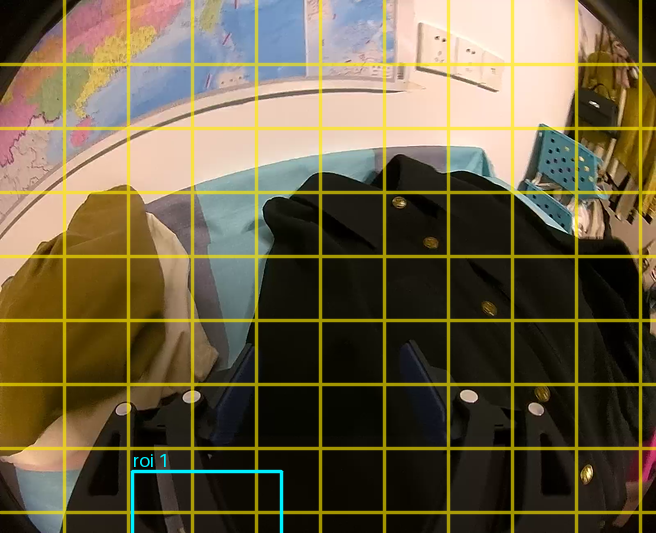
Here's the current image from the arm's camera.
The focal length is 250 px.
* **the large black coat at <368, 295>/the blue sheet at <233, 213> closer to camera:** the large black coat
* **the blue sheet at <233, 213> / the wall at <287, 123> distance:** 13cm
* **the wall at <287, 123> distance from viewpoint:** 27cm
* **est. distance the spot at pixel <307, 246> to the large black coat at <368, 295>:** 7cm
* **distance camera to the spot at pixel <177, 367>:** 14cm
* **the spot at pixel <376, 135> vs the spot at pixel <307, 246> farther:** the spot at pixel <376, 135>
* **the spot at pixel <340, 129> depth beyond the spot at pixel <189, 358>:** 16cm
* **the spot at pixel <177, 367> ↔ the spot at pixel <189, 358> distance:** 1cm
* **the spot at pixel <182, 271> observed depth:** 19cm
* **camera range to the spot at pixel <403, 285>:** 20cm
